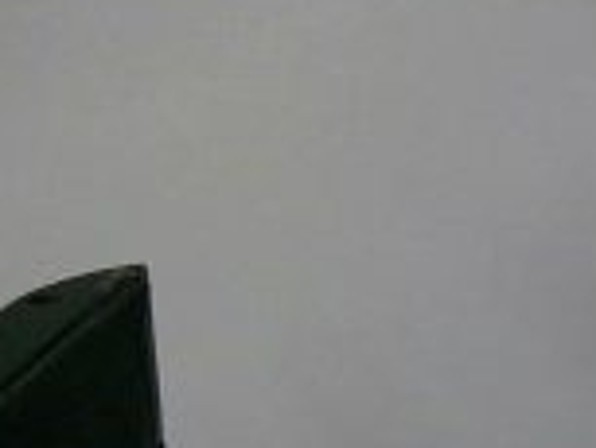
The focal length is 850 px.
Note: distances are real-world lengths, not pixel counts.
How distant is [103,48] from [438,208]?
15.2 cm

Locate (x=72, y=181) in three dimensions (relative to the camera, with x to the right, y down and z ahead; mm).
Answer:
(-63, -12, 265)

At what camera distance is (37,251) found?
24.7cm

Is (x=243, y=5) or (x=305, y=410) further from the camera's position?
(x=243, y=5)

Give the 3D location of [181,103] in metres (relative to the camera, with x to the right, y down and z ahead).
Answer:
(-0.034, -0.038, 0.278)

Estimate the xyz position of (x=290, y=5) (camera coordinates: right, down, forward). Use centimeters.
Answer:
(-0.1, -7.6, 30.4)

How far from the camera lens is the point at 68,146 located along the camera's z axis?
0.278 metres

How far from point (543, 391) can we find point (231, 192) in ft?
0.354

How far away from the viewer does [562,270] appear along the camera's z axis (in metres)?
0.191

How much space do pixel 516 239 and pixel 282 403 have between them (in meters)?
0.067

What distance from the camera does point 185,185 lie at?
0.249 meters

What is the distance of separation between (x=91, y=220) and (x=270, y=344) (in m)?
0.075

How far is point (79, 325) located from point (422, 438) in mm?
112

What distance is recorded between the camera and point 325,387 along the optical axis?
0.617 ft

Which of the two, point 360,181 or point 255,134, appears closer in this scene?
point 360,181

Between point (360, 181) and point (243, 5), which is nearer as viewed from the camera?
point (360, 181)

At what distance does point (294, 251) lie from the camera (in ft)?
0.721

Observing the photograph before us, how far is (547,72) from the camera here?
0.242 meters

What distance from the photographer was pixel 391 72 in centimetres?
26.1

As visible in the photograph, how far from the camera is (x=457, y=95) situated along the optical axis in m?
0.246

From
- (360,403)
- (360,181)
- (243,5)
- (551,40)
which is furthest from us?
(243,5)

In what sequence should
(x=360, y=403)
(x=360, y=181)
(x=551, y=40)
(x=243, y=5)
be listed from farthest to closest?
(x=243, y=5), (x=551, y=40), (x=360, y=181), (x=360, y=403)

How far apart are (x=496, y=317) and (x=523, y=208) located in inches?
1.36
